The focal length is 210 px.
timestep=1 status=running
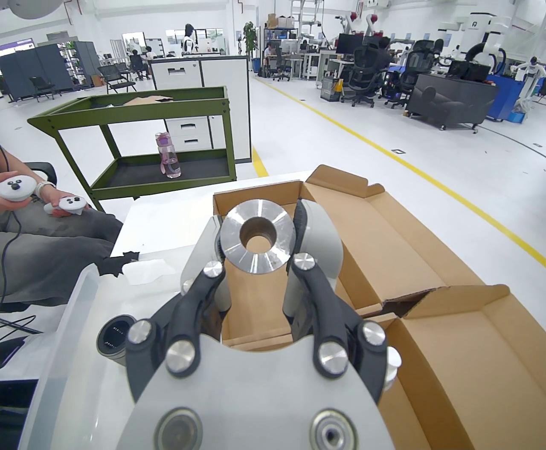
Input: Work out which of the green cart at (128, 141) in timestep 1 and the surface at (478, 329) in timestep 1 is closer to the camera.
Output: The surface at (478, 329) in timestep 1.
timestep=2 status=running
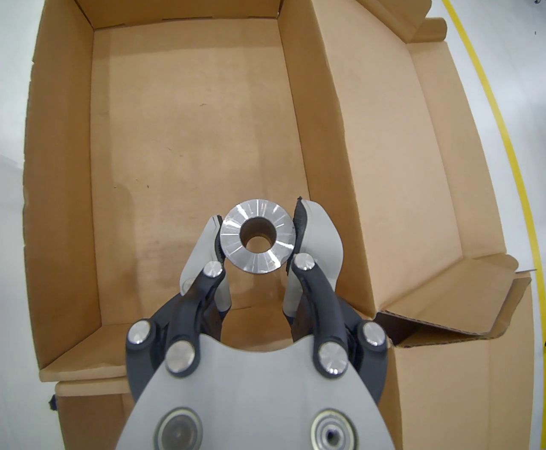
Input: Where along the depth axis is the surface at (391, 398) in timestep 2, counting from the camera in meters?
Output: 0.135 m.
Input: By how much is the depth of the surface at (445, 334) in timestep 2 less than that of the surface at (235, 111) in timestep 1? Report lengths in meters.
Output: 1.599 m.
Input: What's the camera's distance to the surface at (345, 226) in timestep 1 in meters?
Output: 0.382 m.
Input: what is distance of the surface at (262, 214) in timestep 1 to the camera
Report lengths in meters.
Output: 0.112 m.
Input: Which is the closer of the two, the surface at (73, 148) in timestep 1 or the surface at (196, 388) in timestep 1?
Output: The surface at (196, 388) in timestep 1.
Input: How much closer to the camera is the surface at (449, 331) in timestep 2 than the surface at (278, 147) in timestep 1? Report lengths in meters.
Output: 2.139 m.
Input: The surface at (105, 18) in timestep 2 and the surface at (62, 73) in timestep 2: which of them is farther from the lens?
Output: The surface at (105, 18) in timestep 2.
